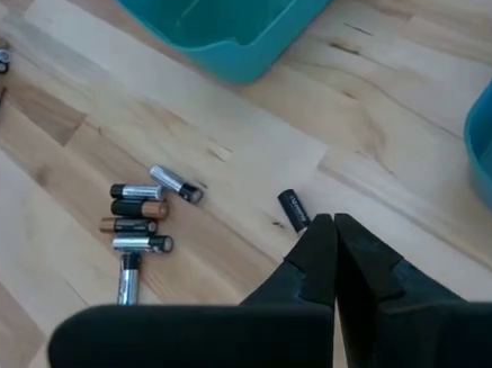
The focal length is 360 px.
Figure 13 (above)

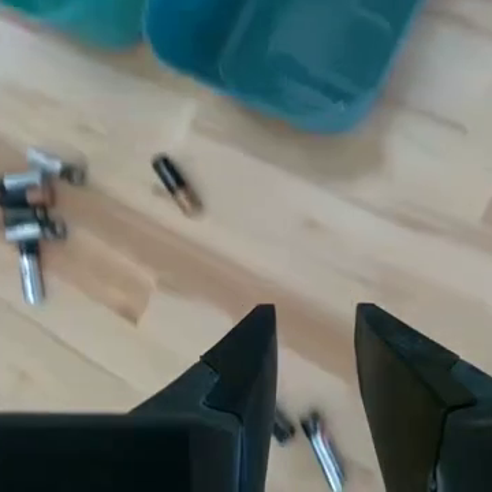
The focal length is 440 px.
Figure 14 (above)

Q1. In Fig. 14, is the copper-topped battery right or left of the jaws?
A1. Left.

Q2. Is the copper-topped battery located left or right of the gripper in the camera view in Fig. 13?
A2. Left.

